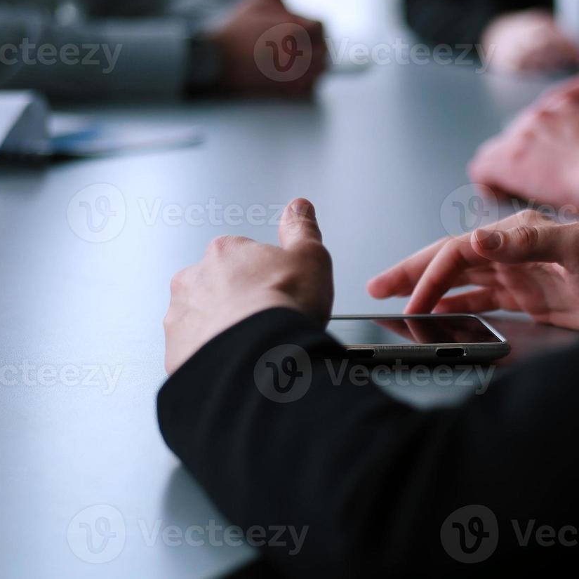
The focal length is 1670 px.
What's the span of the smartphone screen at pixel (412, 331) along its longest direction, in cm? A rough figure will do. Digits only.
11
